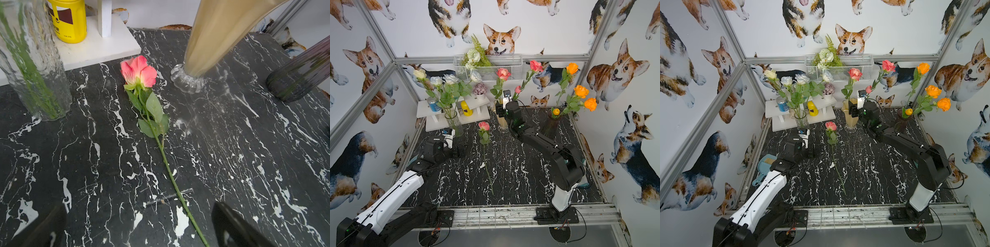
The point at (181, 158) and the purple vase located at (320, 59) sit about 405 millimetres from each other.
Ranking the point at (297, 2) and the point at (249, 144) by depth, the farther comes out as the point at (297, 2).
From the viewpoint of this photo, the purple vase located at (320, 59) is 430 millimetres away.
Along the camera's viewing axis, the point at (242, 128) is 412 millimetres out.
